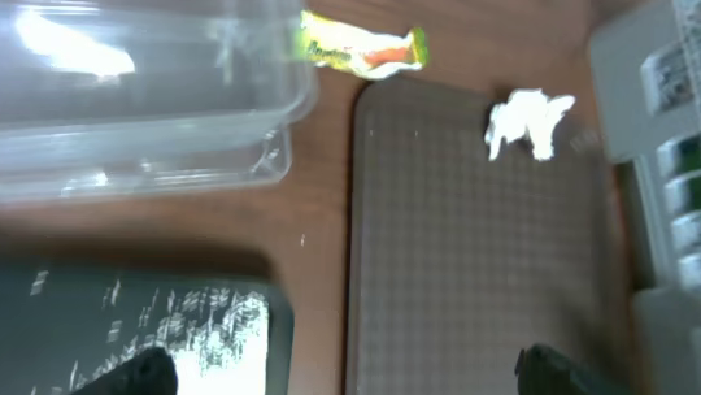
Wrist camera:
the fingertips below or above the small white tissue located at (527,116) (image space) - Below
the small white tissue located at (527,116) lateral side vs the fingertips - Right
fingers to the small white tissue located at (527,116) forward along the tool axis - 0.34 m
